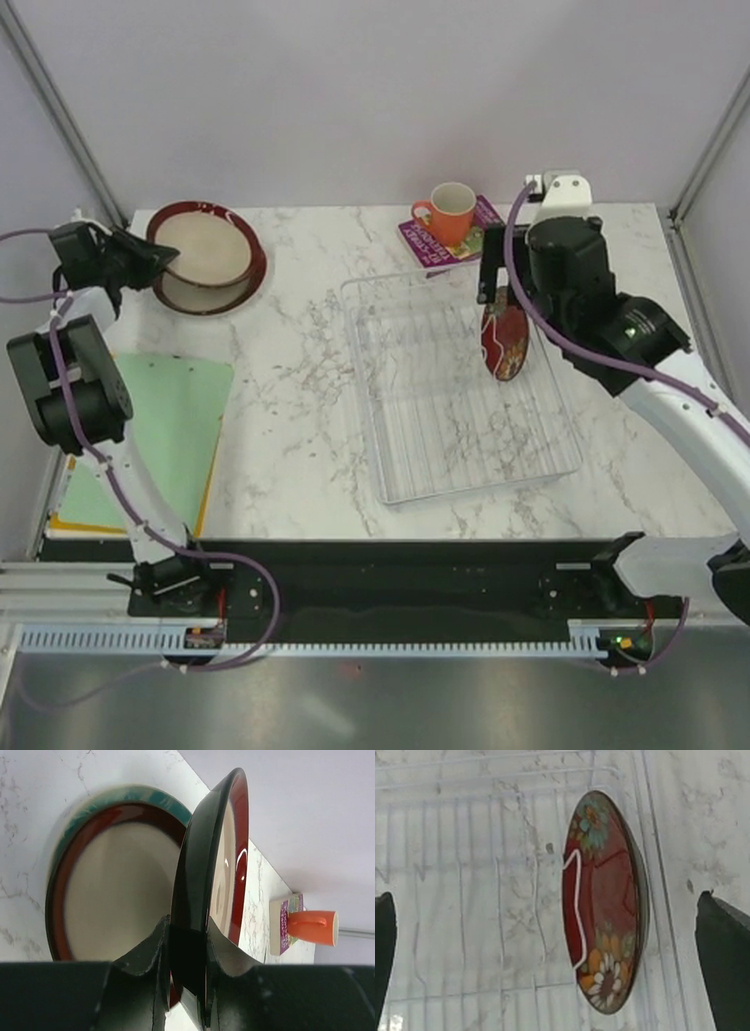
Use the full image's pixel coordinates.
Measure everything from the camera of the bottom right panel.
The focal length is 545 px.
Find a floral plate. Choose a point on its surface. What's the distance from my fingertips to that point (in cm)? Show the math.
Where the fingertips would meet: at (544, 910), depth ~ 14.9 cm
Floral plate: at (603, 903), depth ~ 39.6 cm
Forward = object depth - fingertip depth = 39.6 - 14.9 = 24.7 cm
Right of the fingertips ~ 4.0 cm
Down from the fingertips ~ 2.9 cm
Distance = sqrt(forward**2 + right**2 + down**2) = sqrt(24.7**2 + 4.0**2 + 2.9**2) = 25.2 cm
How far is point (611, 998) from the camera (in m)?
0.38
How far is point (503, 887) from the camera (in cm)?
48.7
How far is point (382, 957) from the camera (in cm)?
13.7
